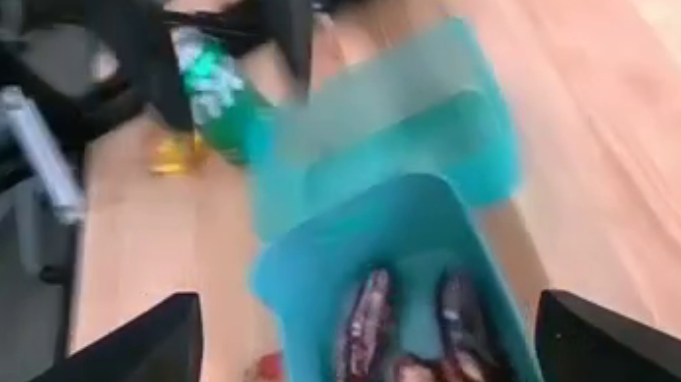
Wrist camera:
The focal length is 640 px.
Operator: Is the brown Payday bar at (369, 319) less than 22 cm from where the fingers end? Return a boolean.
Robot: false
